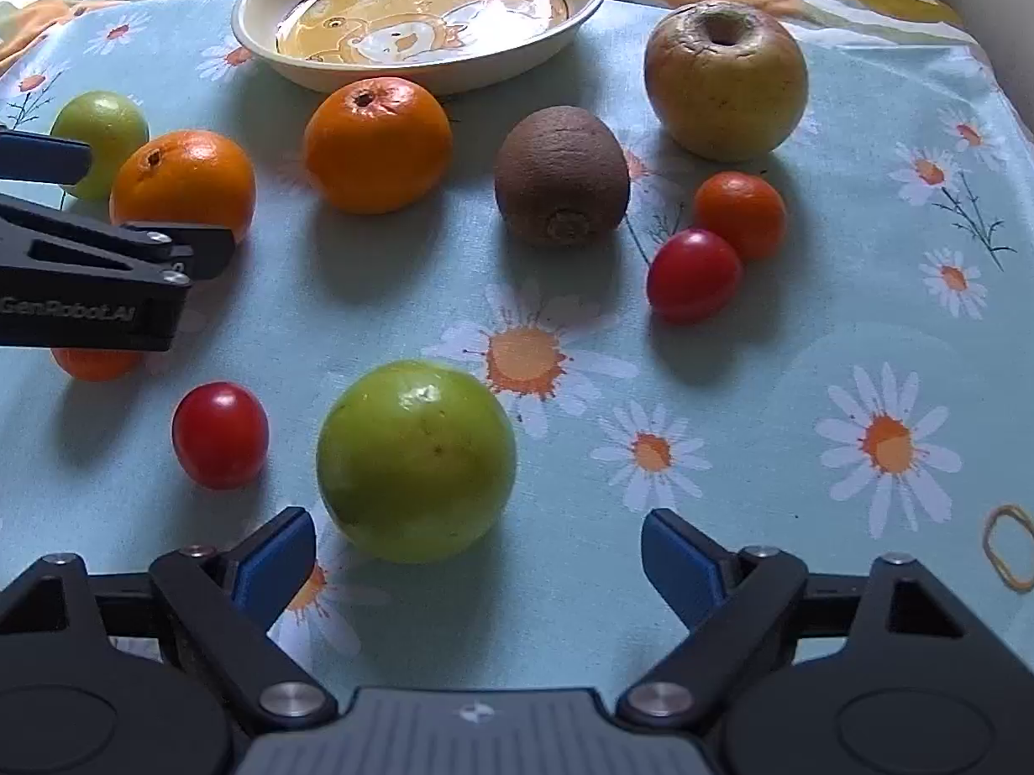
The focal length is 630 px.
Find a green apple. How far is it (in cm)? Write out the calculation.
Pixel: (417, 457)
Endpoints: (319, 436), (510, 490)
Size in pixels = sqrt((510 - 319)^2 + (490 - 436)^2) = 198 px
Real size: about 5.0 cm
Depth = focal length * real size / size in pixels = 630 * 5.0 / 198 = 15.9 cm
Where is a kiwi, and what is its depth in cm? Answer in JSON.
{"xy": [561, 173], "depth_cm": 20.5}
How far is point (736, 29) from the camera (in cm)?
21.3
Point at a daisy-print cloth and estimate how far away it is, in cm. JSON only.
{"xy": [916, 370], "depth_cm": 19.7}
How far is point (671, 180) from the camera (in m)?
0.247
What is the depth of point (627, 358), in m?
0.206
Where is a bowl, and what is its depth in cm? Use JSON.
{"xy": [501, 28], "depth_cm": 29.6}
